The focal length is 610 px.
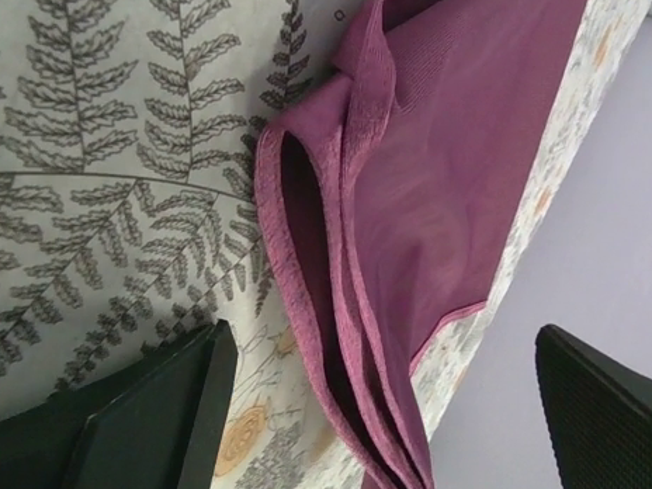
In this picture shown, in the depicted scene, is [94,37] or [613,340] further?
[613,340]

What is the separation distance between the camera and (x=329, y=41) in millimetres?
139

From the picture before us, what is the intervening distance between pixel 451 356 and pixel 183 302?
474 millimetres

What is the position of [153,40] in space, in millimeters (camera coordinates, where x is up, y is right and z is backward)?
(32, -26, -97)

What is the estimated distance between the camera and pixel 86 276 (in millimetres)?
108

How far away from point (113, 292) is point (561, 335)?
3.54 inches

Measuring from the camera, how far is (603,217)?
2.593 feet

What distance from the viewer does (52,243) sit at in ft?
0.322

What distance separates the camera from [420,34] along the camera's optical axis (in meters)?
0.155

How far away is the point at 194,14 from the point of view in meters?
0.101

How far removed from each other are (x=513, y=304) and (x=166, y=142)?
2.516ft

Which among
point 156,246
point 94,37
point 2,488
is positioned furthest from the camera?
point 156,246

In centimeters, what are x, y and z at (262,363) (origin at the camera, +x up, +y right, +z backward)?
(-3.7, -1.9, -18.9)

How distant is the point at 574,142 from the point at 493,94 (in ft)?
1.594

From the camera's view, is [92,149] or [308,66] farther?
[308,66]

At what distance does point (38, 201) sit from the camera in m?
0.092

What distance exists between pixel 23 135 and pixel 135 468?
0.171ft

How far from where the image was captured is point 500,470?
31.02 inches

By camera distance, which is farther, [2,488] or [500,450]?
[500,450]

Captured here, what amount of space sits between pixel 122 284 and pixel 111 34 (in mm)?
47

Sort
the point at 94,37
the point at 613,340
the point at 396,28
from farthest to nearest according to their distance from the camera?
the point at 613,340, the point at 396,28, the point at 94,37

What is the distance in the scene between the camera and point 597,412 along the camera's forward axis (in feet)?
0.316

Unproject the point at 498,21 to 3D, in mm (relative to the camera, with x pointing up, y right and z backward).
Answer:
(71, 55, -189)
